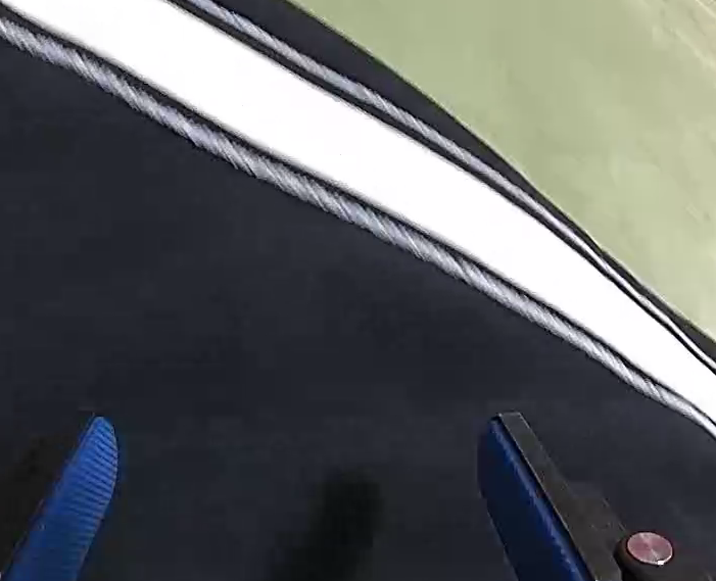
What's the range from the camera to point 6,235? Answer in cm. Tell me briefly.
The camera's distance to point 6,235 comes out to 14.0 cm.
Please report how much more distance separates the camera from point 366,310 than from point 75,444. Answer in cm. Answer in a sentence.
Taking point 75,444 as the reference, point 366,310 is farther away by 7.7 cm.
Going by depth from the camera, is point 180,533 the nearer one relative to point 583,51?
Yes
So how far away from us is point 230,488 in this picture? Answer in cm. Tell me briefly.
The picture puts point 230,488 at a depth of 14.2 cm.
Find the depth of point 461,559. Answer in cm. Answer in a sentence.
From the viewpoint of this photo, point 461,559 is 15.8 cm away.
